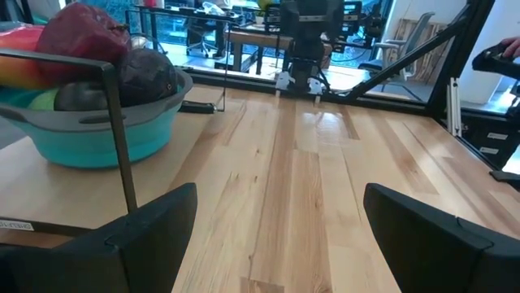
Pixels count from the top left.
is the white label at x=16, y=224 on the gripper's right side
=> No.
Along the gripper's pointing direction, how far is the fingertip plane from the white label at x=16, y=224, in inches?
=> 3.4 in from the fingertips.
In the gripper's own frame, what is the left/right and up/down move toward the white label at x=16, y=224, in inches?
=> Shift 8.4 in to the left and 3.0 in down.
